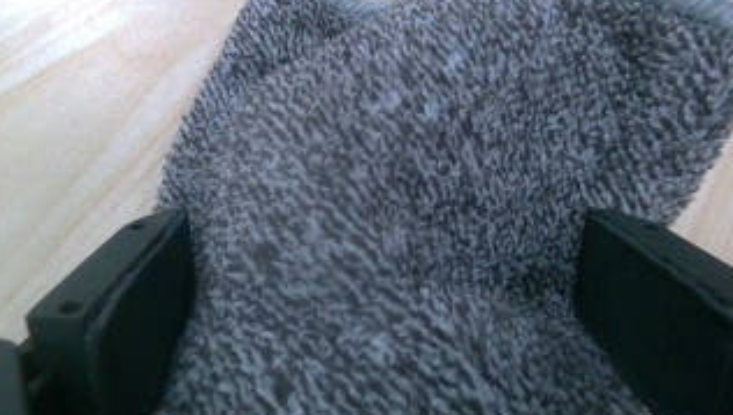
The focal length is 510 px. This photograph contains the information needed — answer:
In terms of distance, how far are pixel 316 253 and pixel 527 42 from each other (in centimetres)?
6.6

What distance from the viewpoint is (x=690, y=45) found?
0.105 metres

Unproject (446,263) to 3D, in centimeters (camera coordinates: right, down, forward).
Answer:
(1.5, 1.1, 9.9)

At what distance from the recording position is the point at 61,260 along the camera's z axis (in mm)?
107

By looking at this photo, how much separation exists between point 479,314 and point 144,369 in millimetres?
57

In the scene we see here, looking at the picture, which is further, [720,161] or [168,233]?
[720,161]

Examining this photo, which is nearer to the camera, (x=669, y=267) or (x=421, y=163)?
(x=669, y=267)

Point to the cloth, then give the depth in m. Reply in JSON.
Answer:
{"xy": [423, 195], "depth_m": 0.101}

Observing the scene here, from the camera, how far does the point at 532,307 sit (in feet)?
0.319

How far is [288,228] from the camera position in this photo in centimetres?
9.6

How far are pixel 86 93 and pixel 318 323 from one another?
9.0cm

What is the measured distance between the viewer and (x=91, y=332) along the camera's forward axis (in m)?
0.060

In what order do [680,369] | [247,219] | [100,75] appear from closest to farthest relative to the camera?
[680,369], [247,219], [100,75]

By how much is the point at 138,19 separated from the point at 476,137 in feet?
0.332

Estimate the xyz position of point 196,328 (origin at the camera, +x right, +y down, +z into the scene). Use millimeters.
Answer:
(-30, 21, 87)

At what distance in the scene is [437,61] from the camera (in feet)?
0.369

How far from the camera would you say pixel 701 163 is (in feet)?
0.342

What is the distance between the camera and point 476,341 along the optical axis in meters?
0.087
